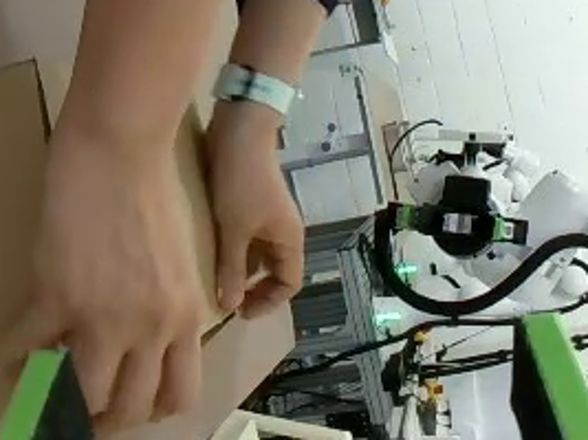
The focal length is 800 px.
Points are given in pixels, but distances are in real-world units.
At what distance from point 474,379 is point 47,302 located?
264.7 centimetres

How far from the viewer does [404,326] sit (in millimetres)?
2518

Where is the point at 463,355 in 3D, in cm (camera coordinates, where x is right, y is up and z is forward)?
(64.3, -52.4, 298.2)

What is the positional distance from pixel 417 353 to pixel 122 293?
2597 millimetres

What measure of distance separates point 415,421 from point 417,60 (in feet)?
7.14

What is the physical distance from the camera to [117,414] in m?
0.39

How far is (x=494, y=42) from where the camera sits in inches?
159.08

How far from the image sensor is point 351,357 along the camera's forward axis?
2.48 metres

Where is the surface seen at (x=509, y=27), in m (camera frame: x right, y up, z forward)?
(1.143, 0.999, 4.013)

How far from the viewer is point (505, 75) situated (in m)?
4.04

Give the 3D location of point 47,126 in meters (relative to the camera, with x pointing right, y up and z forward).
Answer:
(-0.123, 0.045, 0.384)

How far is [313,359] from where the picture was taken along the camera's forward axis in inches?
103.08

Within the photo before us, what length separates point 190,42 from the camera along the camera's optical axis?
0.36 m

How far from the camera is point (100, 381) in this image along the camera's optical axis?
0.38m

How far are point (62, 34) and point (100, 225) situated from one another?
0.912 ft

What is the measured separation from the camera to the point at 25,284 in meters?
0.39

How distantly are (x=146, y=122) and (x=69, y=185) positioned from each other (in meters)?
0.05

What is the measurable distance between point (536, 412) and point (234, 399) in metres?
0.72
